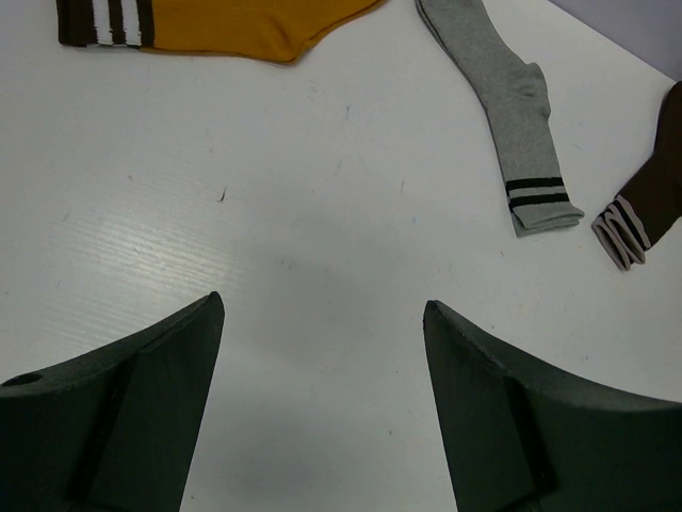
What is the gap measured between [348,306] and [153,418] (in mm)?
268

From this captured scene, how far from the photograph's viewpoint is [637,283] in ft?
1.57

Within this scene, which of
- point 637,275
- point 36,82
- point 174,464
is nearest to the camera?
point 174,464

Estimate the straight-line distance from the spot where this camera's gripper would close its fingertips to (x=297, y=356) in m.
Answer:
0.20

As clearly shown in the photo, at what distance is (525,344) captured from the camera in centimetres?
41.3

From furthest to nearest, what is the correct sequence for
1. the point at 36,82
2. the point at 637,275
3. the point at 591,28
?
the point at 591,28 > the point at 637,275 > the point at 36,82

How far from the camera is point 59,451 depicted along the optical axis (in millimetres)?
64

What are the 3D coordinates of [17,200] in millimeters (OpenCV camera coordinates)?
(-228, -42, 292)

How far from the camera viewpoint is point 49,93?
310 millimetres

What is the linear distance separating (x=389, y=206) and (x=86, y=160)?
25.0 centimetres

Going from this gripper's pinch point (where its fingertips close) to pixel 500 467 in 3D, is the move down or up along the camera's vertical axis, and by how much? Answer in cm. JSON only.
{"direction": "down", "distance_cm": 2.2}

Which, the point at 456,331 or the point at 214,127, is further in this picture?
the point at 214,127

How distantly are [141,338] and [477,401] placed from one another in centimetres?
8.1

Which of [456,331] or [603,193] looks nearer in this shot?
[456,331]

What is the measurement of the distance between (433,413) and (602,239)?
284 mm

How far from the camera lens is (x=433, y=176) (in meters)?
0.41

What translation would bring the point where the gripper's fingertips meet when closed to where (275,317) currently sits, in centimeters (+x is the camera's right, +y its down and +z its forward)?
(-4.6, 3.0, 18.8)

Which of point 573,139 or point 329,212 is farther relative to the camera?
point 573,139

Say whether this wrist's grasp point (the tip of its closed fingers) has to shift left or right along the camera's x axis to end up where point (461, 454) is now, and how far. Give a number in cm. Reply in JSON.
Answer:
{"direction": "right", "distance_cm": 3.7}

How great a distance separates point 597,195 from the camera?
0.48m

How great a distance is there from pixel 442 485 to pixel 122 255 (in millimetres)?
326

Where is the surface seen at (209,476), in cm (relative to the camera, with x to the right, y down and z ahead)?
(-9.5, 15.9, 30.2)

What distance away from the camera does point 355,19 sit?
410 mm

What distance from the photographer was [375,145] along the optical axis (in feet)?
1.29

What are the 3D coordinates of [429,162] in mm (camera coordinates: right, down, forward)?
(89, -95, 411)

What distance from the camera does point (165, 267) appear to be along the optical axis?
316 millimetres
